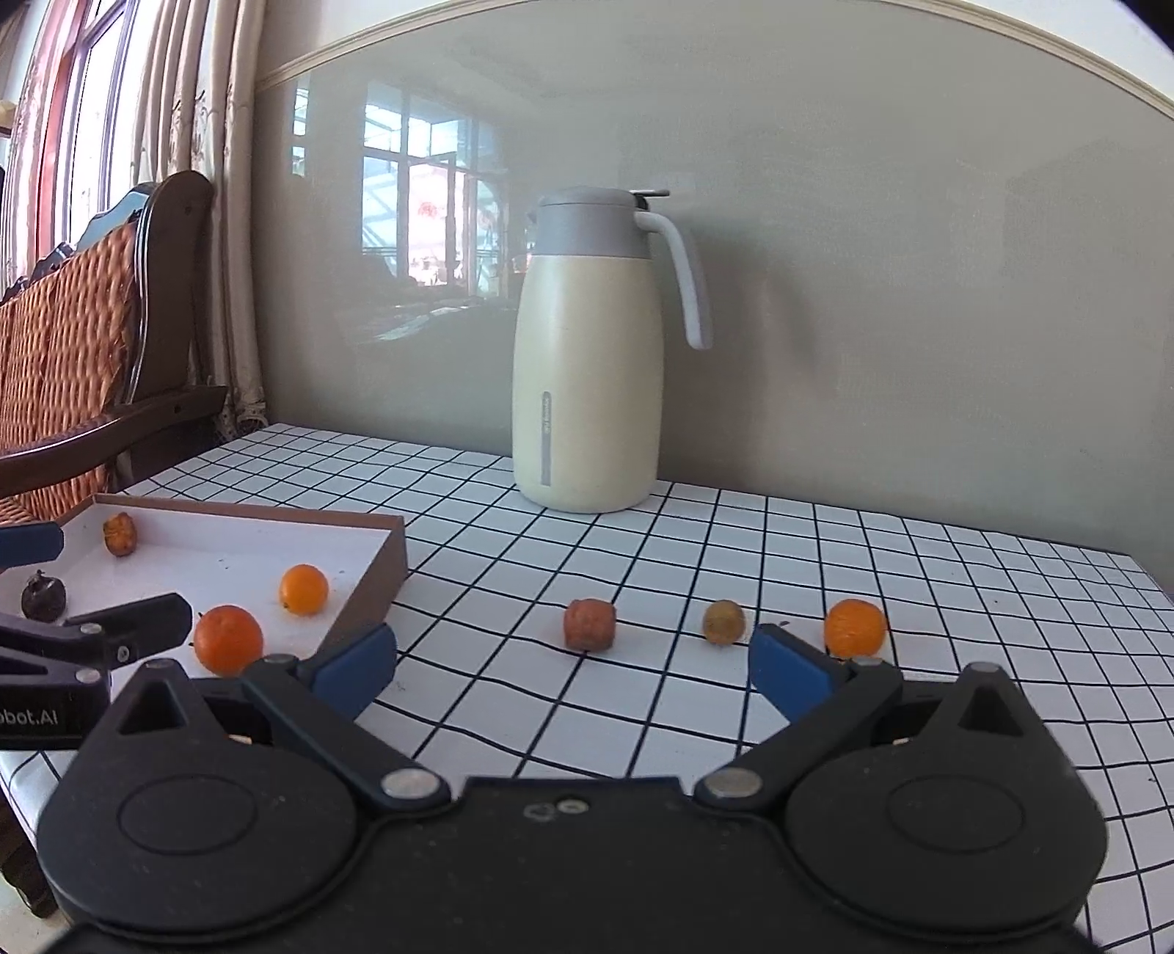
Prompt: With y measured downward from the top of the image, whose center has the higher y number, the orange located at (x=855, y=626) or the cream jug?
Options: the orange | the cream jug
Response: the orange

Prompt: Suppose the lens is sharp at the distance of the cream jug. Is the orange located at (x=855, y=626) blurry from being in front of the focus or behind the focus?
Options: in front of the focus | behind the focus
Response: in front of the focus

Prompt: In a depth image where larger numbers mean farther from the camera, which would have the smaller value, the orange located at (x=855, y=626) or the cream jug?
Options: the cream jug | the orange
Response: the orange

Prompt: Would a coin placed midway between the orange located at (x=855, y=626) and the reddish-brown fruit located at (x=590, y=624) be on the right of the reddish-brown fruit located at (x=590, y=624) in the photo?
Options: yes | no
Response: yes

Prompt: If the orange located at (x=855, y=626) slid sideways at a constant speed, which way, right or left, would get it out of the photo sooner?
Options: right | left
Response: right

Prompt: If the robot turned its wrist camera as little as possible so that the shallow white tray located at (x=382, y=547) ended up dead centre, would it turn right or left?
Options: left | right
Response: left

